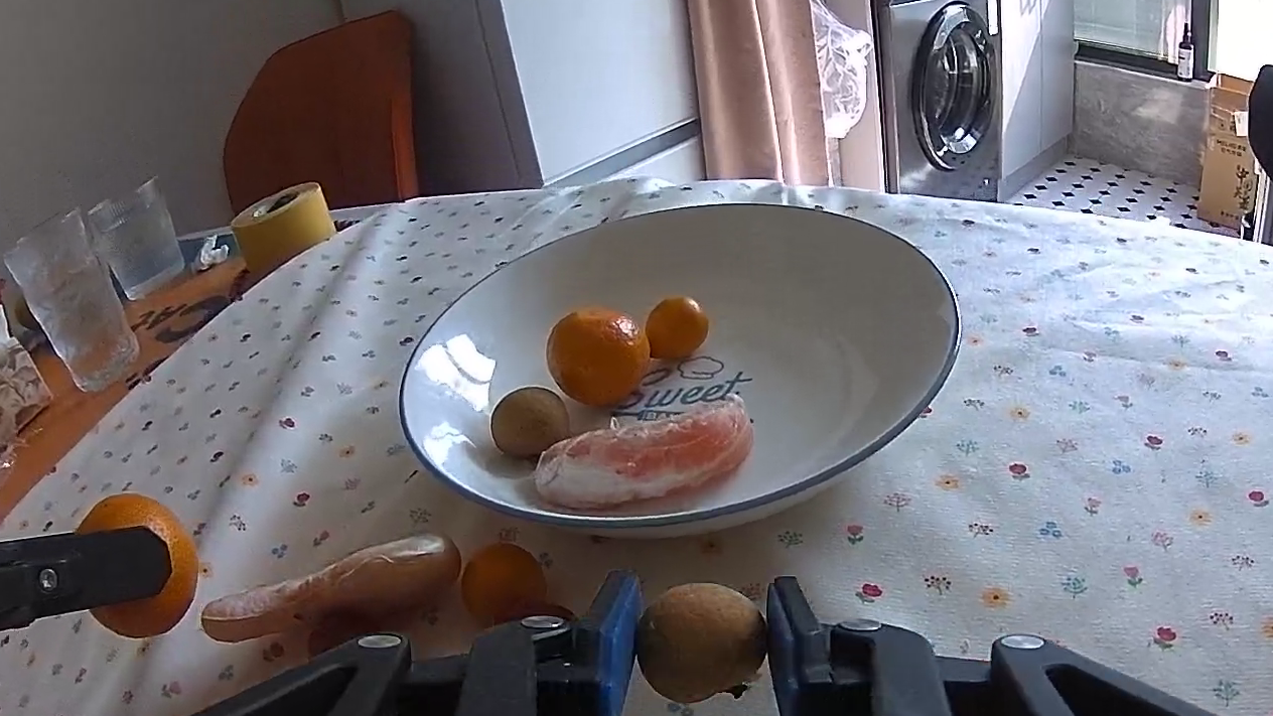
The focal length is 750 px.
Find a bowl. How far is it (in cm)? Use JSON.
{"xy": [846, 278], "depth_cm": 31.1}
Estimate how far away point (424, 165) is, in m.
1.15
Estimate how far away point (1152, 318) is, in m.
0.30
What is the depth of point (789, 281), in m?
0.33
